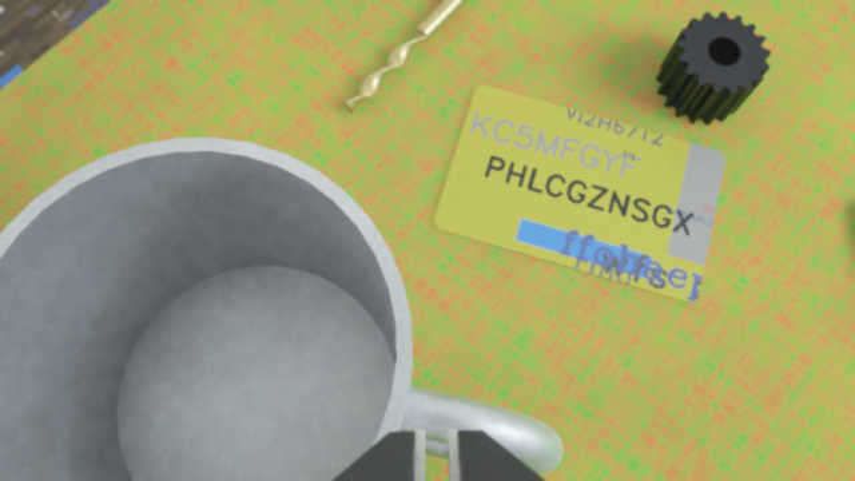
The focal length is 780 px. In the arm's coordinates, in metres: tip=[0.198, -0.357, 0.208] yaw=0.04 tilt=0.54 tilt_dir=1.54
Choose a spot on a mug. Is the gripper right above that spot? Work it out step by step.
Mug: pixel (211, 328)
Spot straight below the gripper: (420, 472)
Error right in the picture ≈ -0.061 m
Error up in the picture ≈ 0.041 m
Picture right, in the arm's axes = (cos(yaw), sin(yaw)) = (cos(0.04), sin(0.04)) = (0.999, 0.040)
Picture up, in the arm's axes = (-sin(yaw), cos(yaw)) = (-0.040, 0.999)
Move = error right × picture right + error up × picture up = -0.061 × (0.999, 0.040) + 0.041 × (-0.040, 0.999) = (-0.063, 0.039) m
New position = tip + move = (0.198, -0.357) + (-0.063, 0.039) = (0.135, -0.318) m
Distance to move = √((-0.063)² + 0.039²) = 0.074 m
Lined up (within 0.02 m)? 0.074 ≥ 0.02, so no
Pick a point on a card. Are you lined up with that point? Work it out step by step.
Card: pixel (583, 193)
Spot straight below the gripper: (420, 472)
Error right in the picture ≈ 0.053 m
Error up in the picture ≈ 0.086 m
Picture right, in the arm's axes = (cos(yaw), sin(yaw)) = (cos(0.04), sin(0.04)) = (0.999, 0.040)
Picture up, in the arm's axes = (-sin(yaw), cos(yaw)) = (-0.040, 0.999)
Move = error right × picture right + error up × picture up = 0.053 × (0.999, 0.040) + 0.086 × (-0.040, 0.999) = (0.050, 0.088) m
New position = tip + move = (0.198, -0.357) + (0.050, 0.088) = (0.248, -0.269) m
Distance to move = √(0.050² + 0.088²) = 0.101 m
Lined up (within 0.02 m)? 0.101 ≥ 0.02, so no
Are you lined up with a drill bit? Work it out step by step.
Drill bit: pixel (405, 50)
Spot straight below the gripper: (420, 472)
Error right in the picture ≈ -0.004 m
Error up in the picture ≈ 0.136 m
Picture right, in the arm's axes = (cos(yaw), sin(yaw)) = (cos(0.04), sin(0.04)) = (0.999, 0.040)
Picture up, in the arm's axes = (-sin(yaw), cos(yaw)) = (-0.040, 0.999)
Move = error right × picture right + error up × picture up = -0.004 × (0.999, 0.040) + 0.136 × (-0.040, 0.999) = (-0.009, 0.136) m
New position = tip + move = (0.198, -0.357) + (-0.009, 0.136) = (0.189, -0.221) m
Distance to move = √((-0.009)² + 0.136²) = 0.136 m
Lined up (within 0.02 m)? 0.136 ≥ 0.02, so no
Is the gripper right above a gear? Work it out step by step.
Gear: pixel (706, 79)
Spot straight below the gripper: (420, 472)
Error right in the picture ≈ 0.090 m
Error up in the picture ≈ 0.116 m
Picture right, in the arm's axes = (cos(yaw), sin(yaw)) = (cos(0.04), sin(0.04)) = (0.999, 0.040)
Picture up, in the arm's axes = (-sin(yaw), cos(yaw)) = (-0.040, 0.999)
Move = error right × picture right + error up × picture up = 0.090 × (0.999, 0.040) + 0.116 × (-0.040, 0.999) = (0.085, 0.119) m
New position = tip + move = (0.198, -0.357) + (0.085, 0.119) = (0.283, -0.238) m
Distance to move = √(0.085² + 0.119²) = 0.146 m
Lined up (within 0.02 m)? 0.146 ≥ 0.02, so no
